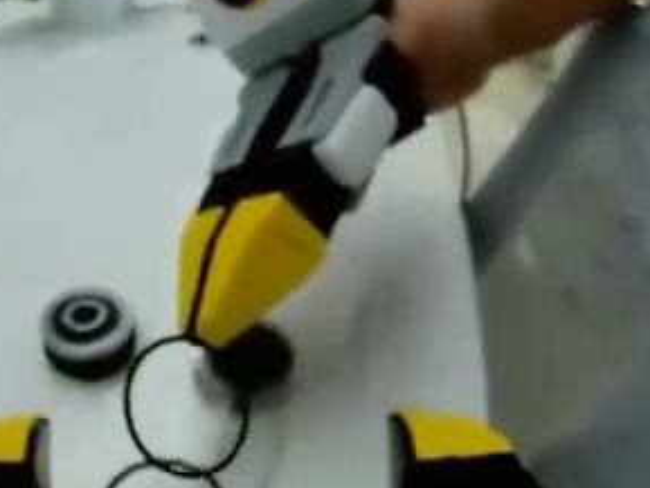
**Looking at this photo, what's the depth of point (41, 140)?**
about 0.349 m

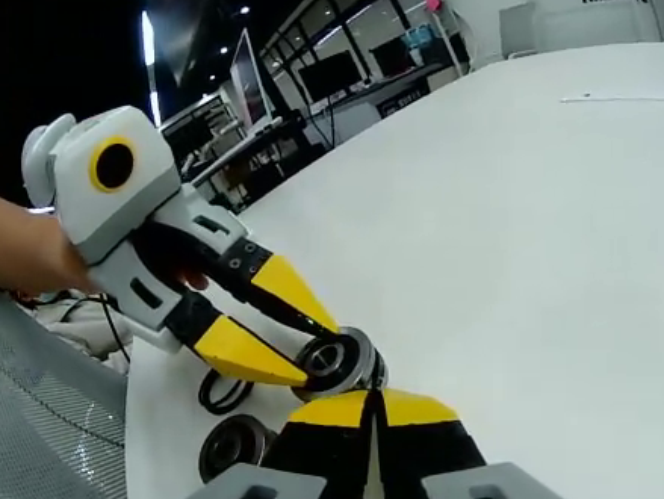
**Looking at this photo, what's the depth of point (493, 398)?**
about 0.099 m

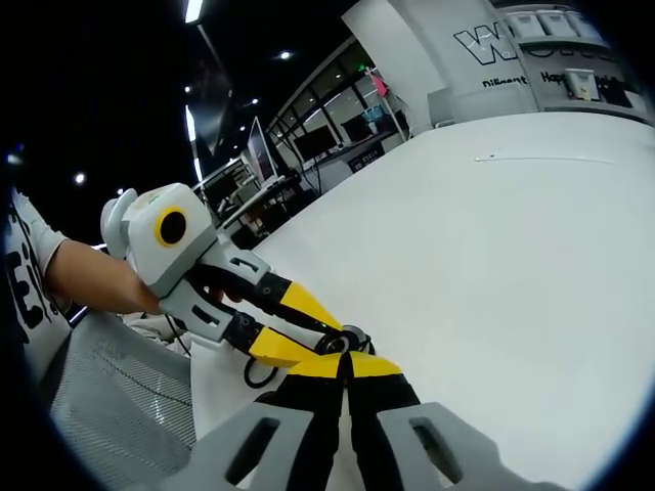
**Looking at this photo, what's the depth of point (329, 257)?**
about 0.302 m

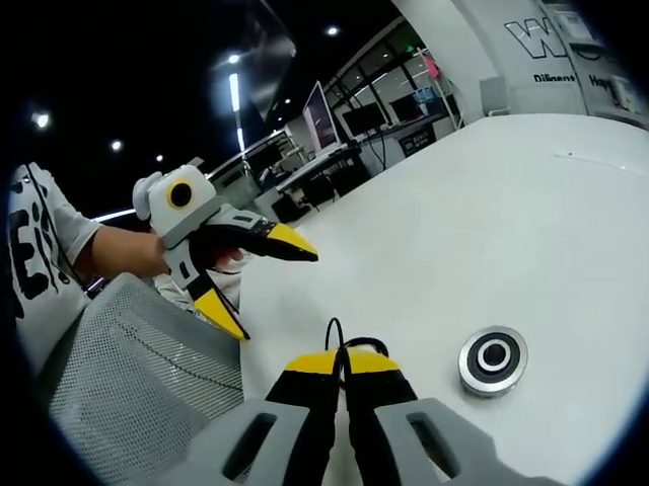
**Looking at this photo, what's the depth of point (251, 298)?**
about 0.334 m

